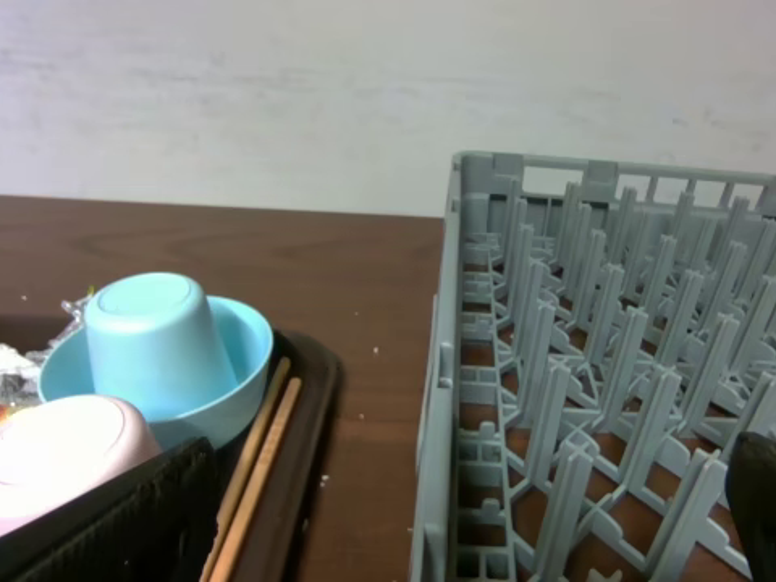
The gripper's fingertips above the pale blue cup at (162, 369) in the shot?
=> no
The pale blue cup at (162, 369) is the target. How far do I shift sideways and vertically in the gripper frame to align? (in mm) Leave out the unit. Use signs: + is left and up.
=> [+151, -75]
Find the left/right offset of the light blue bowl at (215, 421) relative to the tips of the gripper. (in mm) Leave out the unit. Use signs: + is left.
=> +128
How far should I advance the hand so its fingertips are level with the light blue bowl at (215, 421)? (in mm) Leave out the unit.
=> 146
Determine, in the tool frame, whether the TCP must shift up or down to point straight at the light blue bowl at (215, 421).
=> down
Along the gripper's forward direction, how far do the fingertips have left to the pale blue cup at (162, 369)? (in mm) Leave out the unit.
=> 149
